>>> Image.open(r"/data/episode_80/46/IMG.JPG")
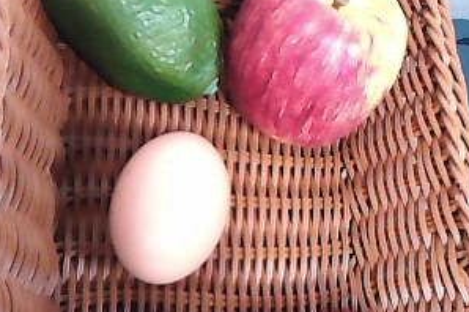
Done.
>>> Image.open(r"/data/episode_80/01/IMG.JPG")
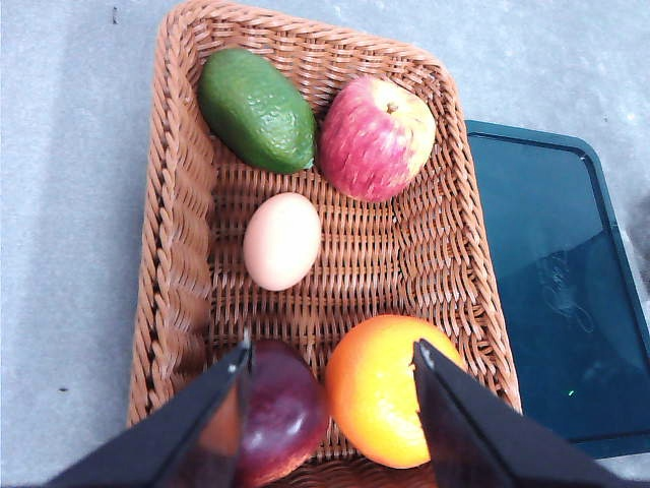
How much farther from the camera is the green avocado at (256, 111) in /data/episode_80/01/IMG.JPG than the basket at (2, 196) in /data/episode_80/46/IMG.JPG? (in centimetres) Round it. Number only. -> 4
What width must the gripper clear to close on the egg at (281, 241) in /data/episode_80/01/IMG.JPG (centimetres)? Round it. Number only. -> 5
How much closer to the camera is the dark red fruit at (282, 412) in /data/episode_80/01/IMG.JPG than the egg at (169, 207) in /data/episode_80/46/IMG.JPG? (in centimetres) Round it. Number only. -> 5
